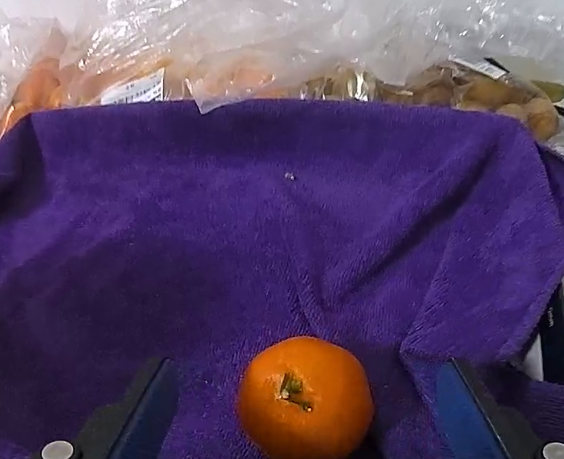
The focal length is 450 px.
Does the camera see the surface at (465, 349) at a greater distance than the surface at (201, 272)?
no
Give the 3D distance separating the surface at (391, 286) and the surface at (385, 438).
0.065 m
What distance separates the surface at (391, 286) from the camera?
0.178 m
The surface at (241, 119) is how far from the surface at (425, 306)?
0.139 m
Next: the surface at (425, 306) or the surface at (241, 119), which is closer to the camera?
the surface at (425, 306)
Less than 0.6 m from the camera: is that where the surface at (133, 72) is?
yes
